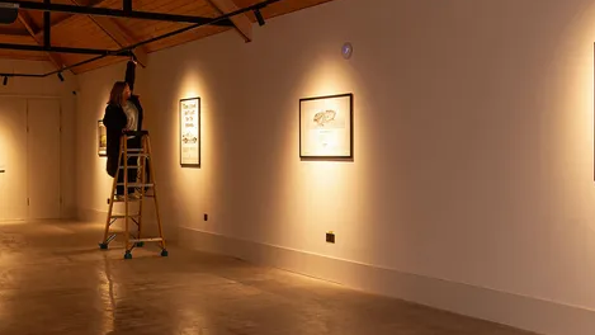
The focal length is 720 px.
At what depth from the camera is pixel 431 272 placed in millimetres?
6459

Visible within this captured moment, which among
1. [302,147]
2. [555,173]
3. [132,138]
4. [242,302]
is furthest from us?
[132,138]

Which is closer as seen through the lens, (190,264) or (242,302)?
(242,302)

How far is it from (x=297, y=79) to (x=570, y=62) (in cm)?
344

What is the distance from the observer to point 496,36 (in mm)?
5835

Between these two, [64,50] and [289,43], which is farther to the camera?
[64,50]

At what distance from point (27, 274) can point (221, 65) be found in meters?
3.63

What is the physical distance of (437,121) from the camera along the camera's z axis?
6.39 metres

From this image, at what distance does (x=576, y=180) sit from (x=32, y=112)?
1165cm

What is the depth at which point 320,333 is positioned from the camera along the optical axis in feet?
18.0

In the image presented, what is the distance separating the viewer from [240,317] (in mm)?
5928

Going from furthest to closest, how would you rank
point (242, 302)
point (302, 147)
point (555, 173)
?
1. point (302, 147)
2. point (242, 302)
3. point (555, 173)

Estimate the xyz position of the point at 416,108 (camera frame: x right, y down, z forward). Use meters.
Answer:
(1.07, -0.53, 6.60)

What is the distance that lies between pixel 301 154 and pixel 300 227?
83cm

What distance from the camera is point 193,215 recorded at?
403 inches

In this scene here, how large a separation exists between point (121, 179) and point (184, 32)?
2.31 m

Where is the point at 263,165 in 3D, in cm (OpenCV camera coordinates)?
(-42, -2, 878)

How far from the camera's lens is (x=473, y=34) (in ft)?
19.8

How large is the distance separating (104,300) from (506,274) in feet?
11.6

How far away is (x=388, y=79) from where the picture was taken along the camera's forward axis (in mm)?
6893

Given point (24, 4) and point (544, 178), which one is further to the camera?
point (24, 4)

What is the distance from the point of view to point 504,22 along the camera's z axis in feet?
19.0

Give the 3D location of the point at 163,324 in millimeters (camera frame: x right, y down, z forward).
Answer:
(-1069, 1243, 5685)
